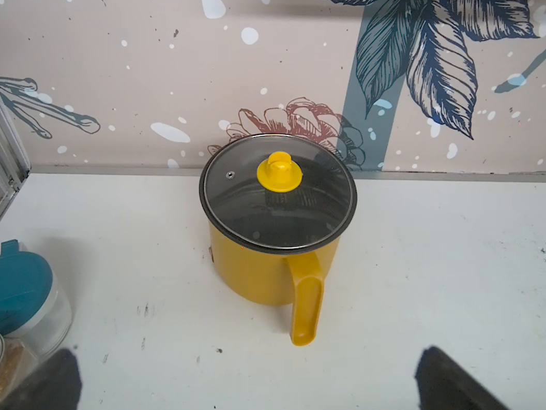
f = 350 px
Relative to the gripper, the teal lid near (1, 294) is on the left.
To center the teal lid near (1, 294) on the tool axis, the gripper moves 233 mm to the left and 165 mm down.
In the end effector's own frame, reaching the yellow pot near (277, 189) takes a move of 33 mm to the right, 96 mm down and 251 mm forward.
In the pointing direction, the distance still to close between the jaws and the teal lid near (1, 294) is 183 mm.
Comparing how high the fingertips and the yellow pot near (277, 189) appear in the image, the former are lower.
